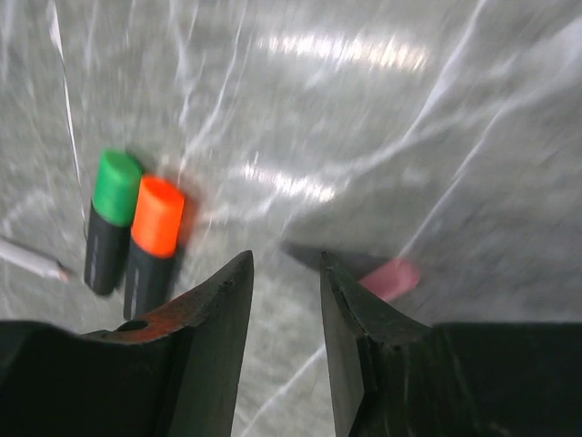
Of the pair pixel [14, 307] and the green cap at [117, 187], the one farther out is pixel [14, 307].
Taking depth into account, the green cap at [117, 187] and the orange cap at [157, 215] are three centimetres apart.
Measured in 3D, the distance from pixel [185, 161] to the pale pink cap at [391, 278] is eleven centimetres.
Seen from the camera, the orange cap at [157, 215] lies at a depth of seventeen centimetres.
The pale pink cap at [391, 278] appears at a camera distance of thirteen centimetres.
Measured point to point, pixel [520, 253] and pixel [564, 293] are two centimetres apart.
